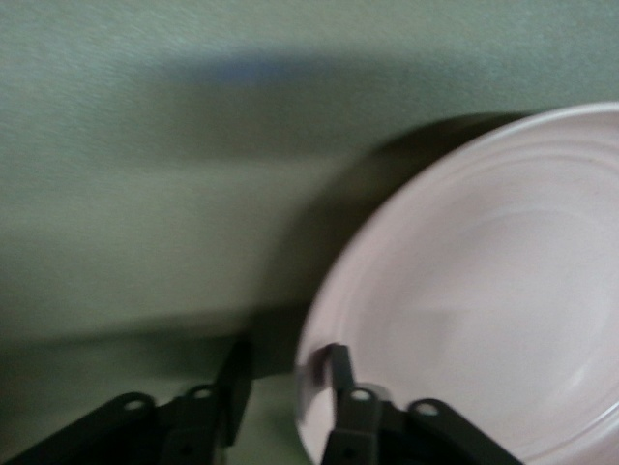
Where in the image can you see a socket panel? Not in frame
How much more depth does the spot at (427, 393) have than the spot at (225, 281)? ~0.032 m
Give the depth of the pink plate at pixel (484, 321) relative to the camera. ~0.165 m
